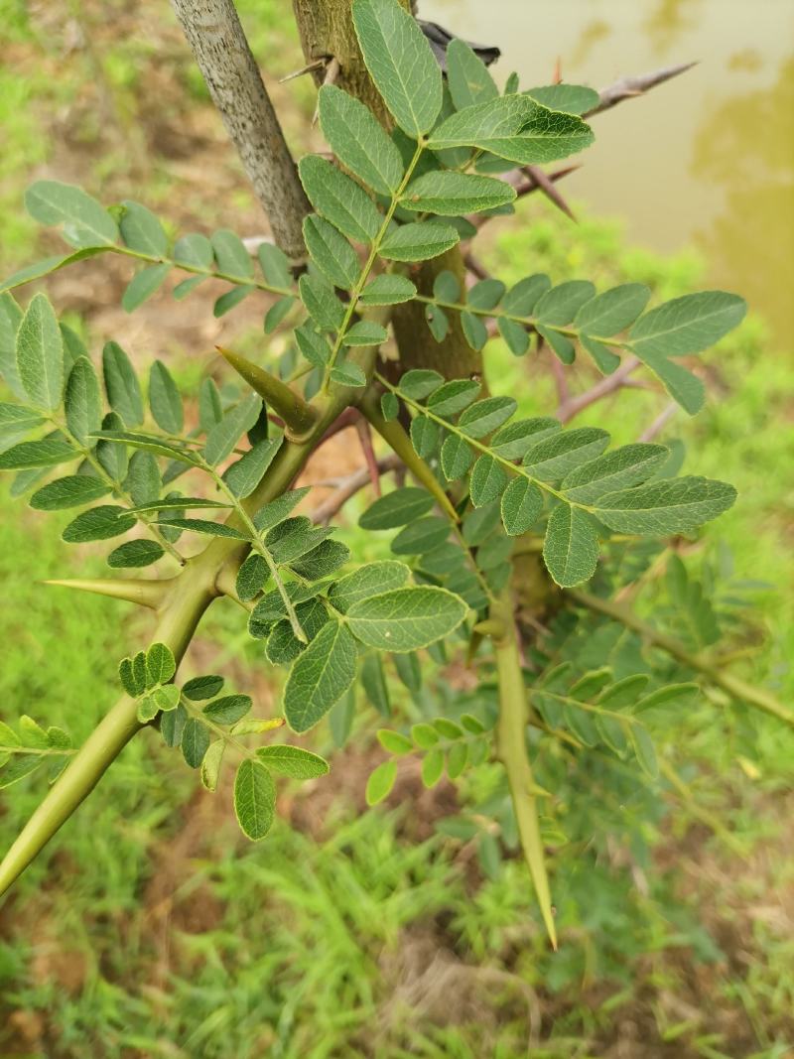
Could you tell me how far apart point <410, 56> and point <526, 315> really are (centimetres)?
11.2

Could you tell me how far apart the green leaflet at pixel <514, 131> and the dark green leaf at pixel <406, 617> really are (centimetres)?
10.9

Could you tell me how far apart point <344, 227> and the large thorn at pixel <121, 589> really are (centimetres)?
10.5

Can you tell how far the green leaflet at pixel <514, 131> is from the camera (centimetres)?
23.4

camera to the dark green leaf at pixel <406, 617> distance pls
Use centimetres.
23.3

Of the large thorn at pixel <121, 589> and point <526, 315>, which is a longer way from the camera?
point <526, 315>

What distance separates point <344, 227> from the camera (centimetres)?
26.6

